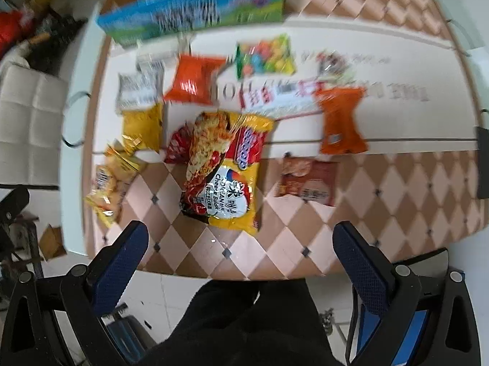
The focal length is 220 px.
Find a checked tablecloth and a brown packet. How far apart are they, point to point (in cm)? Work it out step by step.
Checked tablecloth: at (403, 202), depth: about 27.1 cm
Brown packet: at (308, 181), depth: about 28.6 cm
Offset in the image plane: about 16.6 cm
Depth offset = 28.6 - 27.1 = 1.5 cm
Total distance = sqrt(offset in the image plane^2 + depth offset^2) = sqrt(16.6^2 + 1.5^2) = 16.7 cm
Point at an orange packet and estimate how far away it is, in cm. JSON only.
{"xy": [341, 119], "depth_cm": 29.0}
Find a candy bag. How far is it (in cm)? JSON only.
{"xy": [264, 57], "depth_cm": 32.3}
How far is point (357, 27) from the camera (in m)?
0.314
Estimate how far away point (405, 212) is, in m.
0.268
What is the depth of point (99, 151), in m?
0.352
